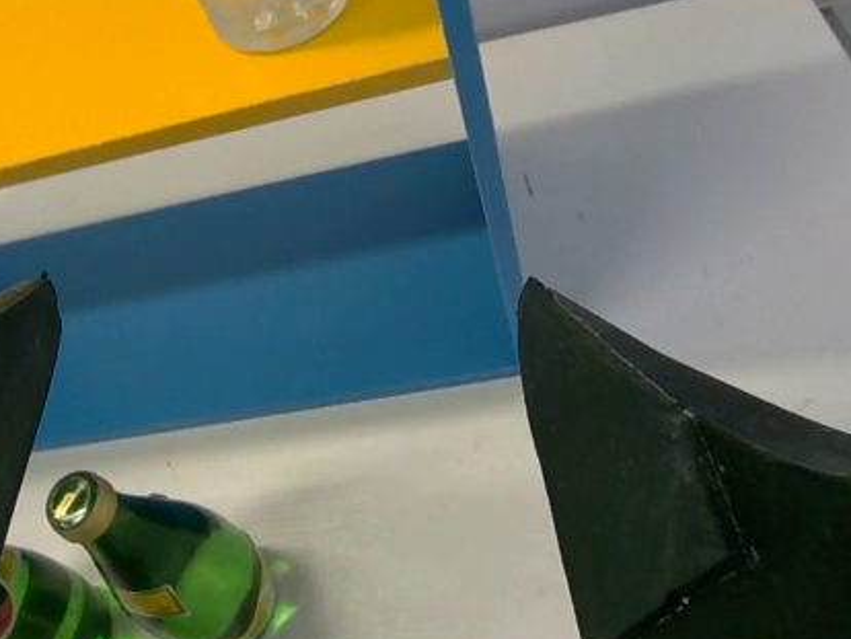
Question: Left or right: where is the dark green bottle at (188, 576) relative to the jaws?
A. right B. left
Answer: B

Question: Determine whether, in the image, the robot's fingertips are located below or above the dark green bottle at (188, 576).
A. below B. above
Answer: B

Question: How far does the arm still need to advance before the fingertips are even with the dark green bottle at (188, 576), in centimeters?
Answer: 2.9 cm

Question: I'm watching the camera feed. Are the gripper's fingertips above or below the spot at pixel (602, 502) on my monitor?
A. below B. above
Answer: B

